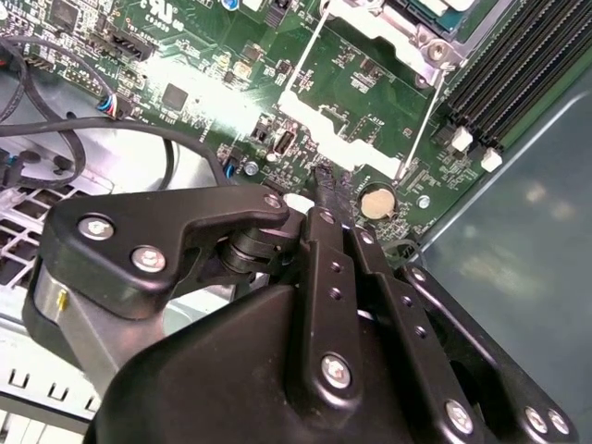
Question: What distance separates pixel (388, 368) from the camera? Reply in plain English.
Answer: Seen from the camera, pixel (388, 368) lies at a depth of 7.9 cm.

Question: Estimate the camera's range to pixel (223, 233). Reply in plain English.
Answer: The distance from the camera to pixel (223, 233) is 10.2 cm.

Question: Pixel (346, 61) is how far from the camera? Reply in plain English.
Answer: Along the camera's viewing axis, pixel (346, 61) is 17.5 cm out.

